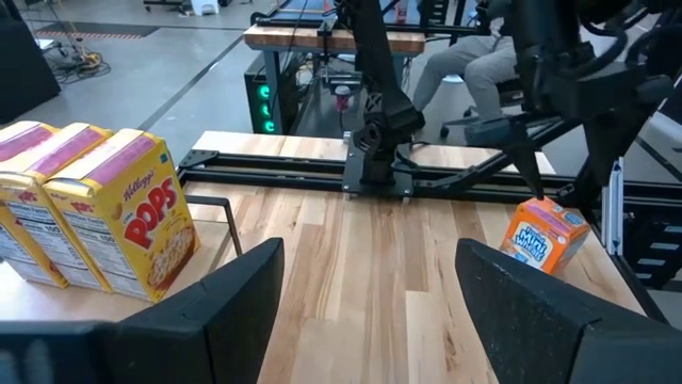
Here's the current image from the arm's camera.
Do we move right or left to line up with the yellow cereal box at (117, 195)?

left

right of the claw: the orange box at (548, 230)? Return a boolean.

True

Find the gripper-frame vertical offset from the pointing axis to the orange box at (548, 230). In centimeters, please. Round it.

13 down

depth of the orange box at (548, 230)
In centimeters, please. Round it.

42

